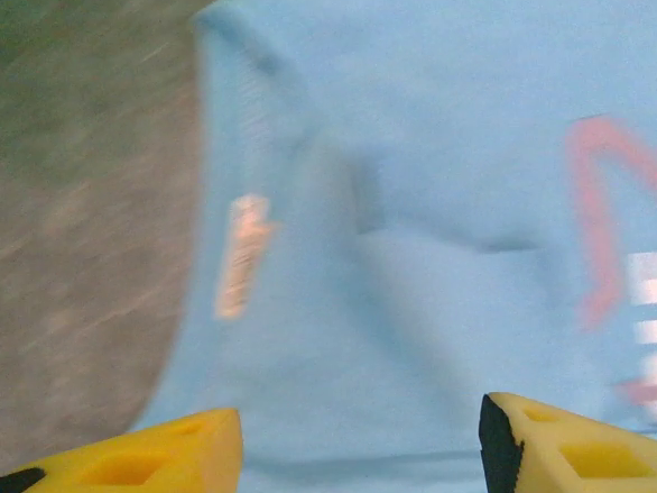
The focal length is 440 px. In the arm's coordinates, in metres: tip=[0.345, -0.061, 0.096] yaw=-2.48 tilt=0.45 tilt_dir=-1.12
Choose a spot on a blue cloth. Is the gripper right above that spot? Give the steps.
Blue cloth: at (426, 152)
Going straight down, the gripper lands at: (339, 335)
Error right in the image ≈ 0.038 m
Error up in the image ≈ 0.075 m
Image right, in the arm's axes = (cos(yaw), sin(yaw)) = (cos(-2.48), sin(-2.48)) = (-0.789, -0.614)
Image up, in the arm's axes = (-sin(yaw), cos(yaw)) = (0.614, -0.789)
Move = error right × image right + error up × image up = 0.038 × (-0.789, -0.614) + 0.075 × (0.614, -0.789) = (0.016, -0.083) m
New position = tip + move = (0.345, -0.061) + (0.016, -0.083) = (0.361, -0.144) m
Distance to move = √(0.016² + (-0.083)²) = 0.085 m
Lined up (within 0.02 m)? 0.085 ≥ 0.02, so no
